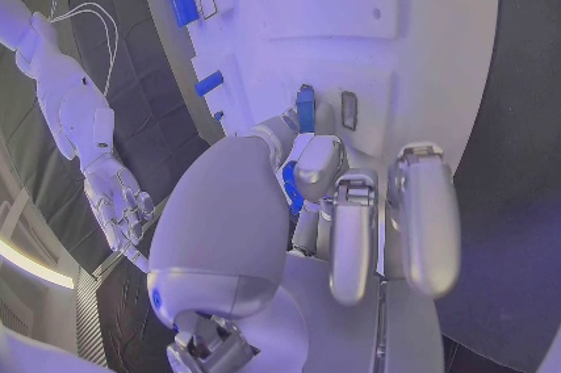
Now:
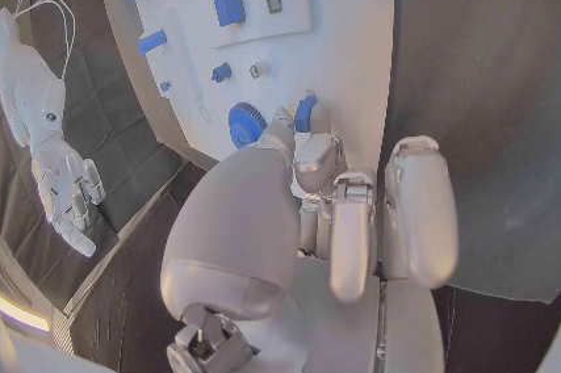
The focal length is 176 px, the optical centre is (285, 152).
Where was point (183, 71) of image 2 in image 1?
[240, 114]
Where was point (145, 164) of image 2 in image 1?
[183, 148]
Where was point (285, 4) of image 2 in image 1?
[361, 129]
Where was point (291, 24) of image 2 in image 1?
[362, 146]
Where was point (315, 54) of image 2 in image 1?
[379, 171]
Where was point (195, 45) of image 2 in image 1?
[255, 98]
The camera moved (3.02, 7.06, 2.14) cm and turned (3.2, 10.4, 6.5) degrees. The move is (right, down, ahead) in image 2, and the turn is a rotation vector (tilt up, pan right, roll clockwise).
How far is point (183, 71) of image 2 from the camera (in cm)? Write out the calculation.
In image 1: (240, 114)
Lens distortion: too large to triangulate
Depth by eye ≈ 21.3 cm
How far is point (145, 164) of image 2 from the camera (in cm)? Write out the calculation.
In image 1: (183, 148)
Lens distortion: too large to triangulate
Depth by eye ≈ 105.1 cm
